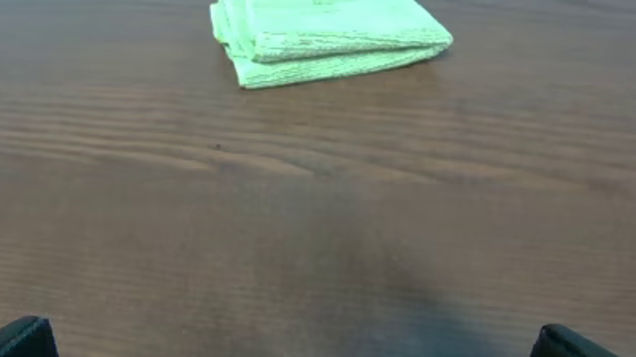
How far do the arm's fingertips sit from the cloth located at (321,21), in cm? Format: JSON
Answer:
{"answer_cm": 31.3}
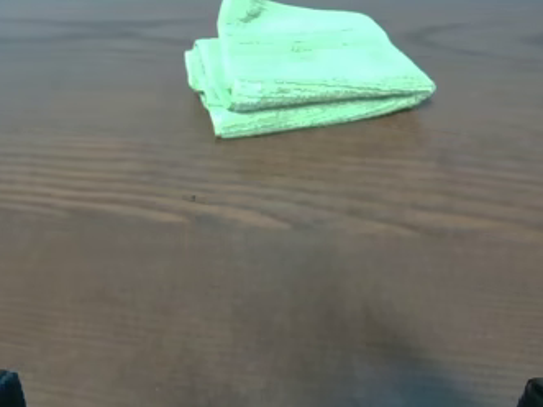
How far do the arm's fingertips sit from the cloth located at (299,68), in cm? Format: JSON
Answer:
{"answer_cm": 31.3}
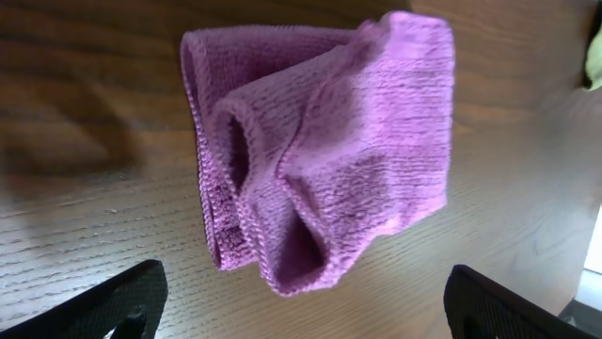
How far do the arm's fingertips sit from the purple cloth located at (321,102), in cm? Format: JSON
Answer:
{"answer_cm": 6.5}
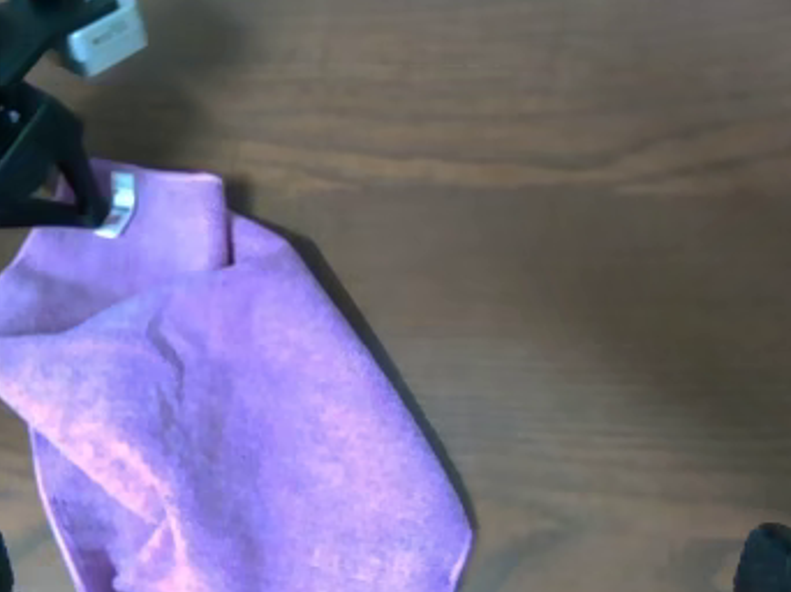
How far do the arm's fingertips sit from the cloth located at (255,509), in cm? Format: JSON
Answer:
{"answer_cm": 25.6}
